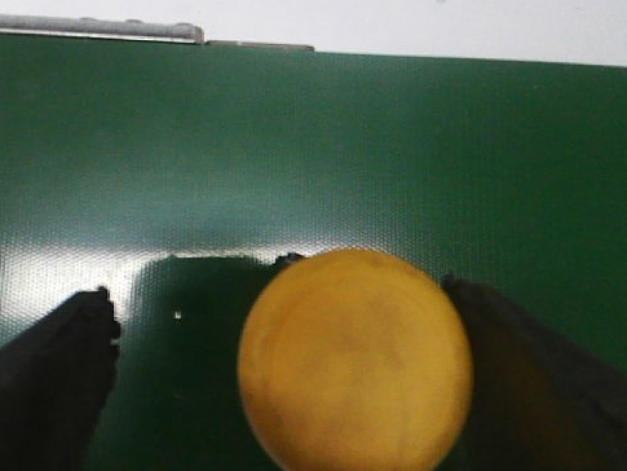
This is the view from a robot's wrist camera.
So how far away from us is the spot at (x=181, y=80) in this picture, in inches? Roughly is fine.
Its depth is about 7in.
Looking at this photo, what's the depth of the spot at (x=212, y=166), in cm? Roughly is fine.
It's roughly 18cm from the lens.
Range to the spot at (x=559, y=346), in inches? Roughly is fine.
Looks like 4in.
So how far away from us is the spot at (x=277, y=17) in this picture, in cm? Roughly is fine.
Maybe 25cm.
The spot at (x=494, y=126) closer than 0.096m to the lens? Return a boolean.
False
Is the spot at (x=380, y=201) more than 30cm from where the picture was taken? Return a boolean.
False
